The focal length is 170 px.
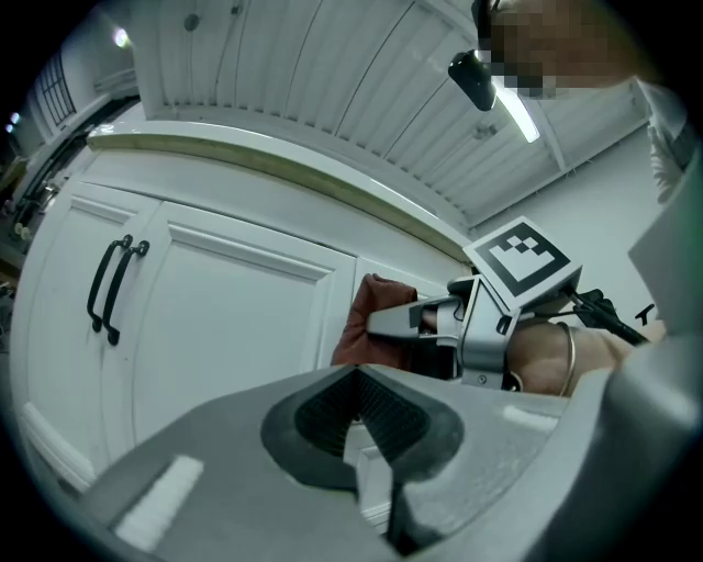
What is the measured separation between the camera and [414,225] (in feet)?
0.983

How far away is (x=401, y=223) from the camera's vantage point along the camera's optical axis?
0.299 m

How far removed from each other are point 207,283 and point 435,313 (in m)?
0.235

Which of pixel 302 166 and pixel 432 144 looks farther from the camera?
pixel 432 144

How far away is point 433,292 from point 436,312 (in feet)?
0.592

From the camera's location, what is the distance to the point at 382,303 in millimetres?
166

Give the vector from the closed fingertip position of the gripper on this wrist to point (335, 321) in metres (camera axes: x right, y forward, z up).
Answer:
(-0.029, 0.092, 0.004)

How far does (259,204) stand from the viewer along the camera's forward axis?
0.201 meters

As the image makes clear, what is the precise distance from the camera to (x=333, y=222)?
24.6 centimetres

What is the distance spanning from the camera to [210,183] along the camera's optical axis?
0.174 m

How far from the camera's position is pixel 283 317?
18.2 centimetres

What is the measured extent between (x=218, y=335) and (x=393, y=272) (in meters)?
0.250

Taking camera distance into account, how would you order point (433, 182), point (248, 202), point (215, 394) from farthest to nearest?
point (433, 182)
point (248, 202)
point (215, 394)

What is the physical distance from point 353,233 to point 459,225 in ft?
9.769

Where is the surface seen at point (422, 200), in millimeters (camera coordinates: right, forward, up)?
(1031, 2187, 1200)

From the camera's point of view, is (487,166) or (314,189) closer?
(314,189)

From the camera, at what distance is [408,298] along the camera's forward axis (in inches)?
6.35

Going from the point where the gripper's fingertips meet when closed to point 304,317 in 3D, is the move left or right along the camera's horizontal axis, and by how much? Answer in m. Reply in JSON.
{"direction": "left", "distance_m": 0.065}

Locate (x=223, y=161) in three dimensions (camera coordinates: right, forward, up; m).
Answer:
(-0.205, 0.189, 0.191)

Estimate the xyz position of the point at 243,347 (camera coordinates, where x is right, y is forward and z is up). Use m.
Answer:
(-0.118, 0.154, -0.072)

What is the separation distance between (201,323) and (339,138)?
8.410 feet

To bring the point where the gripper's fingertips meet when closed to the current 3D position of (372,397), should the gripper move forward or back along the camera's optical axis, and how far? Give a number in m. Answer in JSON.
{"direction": "back", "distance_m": 0.023}

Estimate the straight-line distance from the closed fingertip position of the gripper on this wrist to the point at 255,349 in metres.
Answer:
0.126

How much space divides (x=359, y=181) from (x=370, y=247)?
0.367 feet

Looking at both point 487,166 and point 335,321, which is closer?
point 335,321

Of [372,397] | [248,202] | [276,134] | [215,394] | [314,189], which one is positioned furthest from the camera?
[276,134]

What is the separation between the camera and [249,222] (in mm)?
190
